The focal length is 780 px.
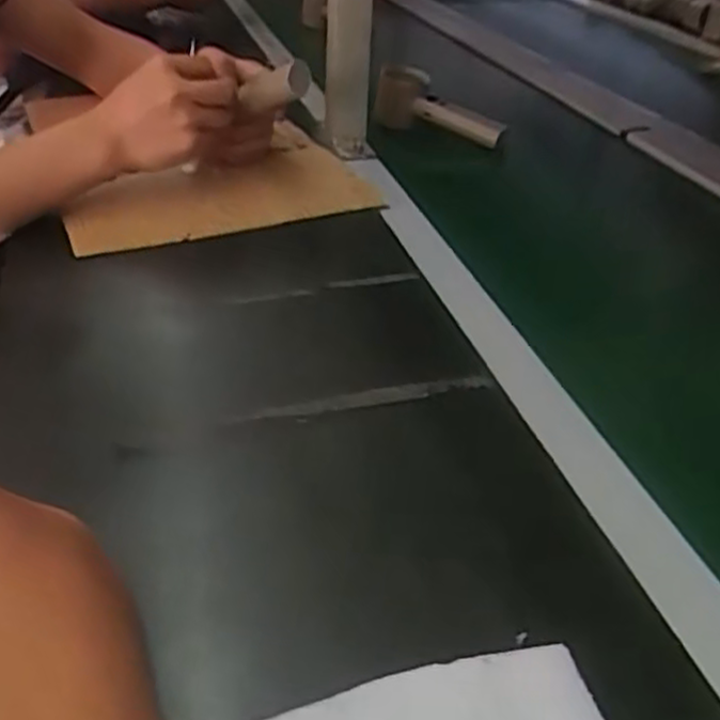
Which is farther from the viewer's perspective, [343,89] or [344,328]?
[343,89]

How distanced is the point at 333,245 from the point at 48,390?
0.799ft

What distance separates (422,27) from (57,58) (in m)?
0.82

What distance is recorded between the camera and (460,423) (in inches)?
17.51

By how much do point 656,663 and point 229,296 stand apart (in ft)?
1.26

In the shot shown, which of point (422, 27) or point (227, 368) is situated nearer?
point (227, 368)

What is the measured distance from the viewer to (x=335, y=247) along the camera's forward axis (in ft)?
2.04

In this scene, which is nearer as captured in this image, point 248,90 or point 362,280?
point 362,280

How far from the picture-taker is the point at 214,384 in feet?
1.72

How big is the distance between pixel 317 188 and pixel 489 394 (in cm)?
34.3

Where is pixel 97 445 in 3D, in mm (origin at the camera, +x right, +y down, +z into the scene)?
(-169, 55, 501)

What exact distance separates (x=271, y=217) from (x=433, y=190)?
360mm

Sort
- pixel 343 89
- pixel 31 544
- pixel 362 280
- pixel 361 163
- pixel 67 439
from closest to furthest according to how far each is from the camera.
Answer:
pixel 31 544 < pixel 67 439 < pixel 362 280 < pixel 361 163 < pixel 343 89

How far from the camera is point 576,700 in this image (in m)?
0.29

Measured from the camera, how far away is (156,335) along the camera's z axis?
55.6 cm

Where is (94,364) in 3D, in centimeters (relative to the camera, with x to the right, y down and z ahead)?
(-17.9, 0.3, 52.4)

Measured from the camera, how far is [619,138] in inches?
37.60

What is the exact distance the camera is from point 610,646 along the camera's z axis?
333 mm

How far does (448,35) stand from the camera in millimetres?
1344

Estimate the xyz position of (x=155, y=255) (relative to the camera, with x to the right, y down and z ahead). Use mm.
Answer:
(-162, -82, 618)

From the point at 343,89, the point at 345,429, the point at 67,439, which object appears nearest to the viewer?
the point at 345,429

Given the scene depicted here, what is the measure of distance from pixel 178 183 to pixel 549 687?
53.3cm

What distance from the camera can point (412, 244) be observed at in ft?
2.19
